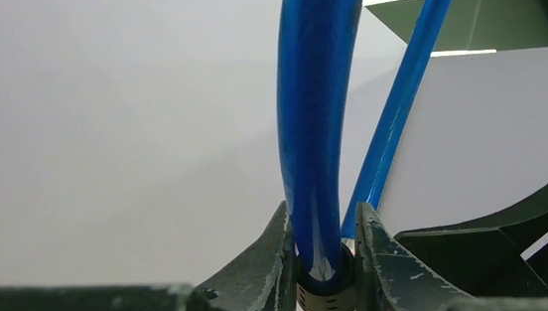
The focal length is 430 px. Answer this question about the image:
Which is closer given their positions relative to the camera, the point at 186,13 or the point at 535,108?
the point at 186,13

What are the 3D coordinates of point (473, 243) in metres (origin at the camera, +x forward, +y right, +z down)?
(0.235, 0.115, 0.051)

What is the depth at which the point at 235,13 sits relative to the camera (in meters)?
0.84

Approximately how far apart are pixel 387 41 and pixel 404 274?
1.10m

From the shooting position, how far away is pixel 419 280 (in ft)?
0.27

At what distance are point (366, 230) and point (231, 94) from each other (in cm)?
76.1

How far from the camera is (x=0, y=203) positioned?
0.65 meters

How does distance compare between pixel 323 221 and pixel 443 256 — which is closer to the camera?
pixel 323 221

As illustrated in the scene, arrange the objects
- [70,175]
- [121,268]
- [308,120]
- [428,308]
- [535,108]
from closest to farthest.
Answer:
[428,308]
[308,120]
[70,175]
[121,268]
[535,108]

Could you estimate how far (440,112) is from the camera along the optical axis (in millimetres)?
1104

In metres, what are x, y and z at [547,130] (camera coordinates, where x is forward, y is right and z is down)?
(0.884, 0.609, -0.055)

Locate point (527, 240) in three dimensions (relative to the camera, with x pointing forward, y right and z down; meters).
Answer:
(0.238, 0.151, 0.051)

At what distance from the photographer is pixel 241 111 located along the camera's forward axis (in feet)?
2.87

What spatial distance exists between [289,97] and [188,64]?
741 millimetres

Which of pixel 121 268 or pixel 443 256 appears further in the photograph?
pixel 121 268

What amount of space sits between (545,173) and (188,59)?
771 mm

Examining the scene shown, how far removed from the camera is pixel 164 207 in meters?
0.80

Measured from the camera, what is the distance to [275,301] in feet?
0.28

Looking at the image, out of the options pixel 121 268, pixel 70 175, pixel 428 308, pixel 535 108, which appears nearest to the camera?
pixel 428 308

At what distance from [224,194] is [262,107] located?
0.635 feet

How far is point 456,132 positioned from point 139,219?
0.77 metres

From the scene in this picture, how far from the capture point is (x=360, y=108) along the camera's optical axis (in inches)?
41.58

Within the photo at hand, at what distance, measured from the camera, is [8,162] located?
655 mm
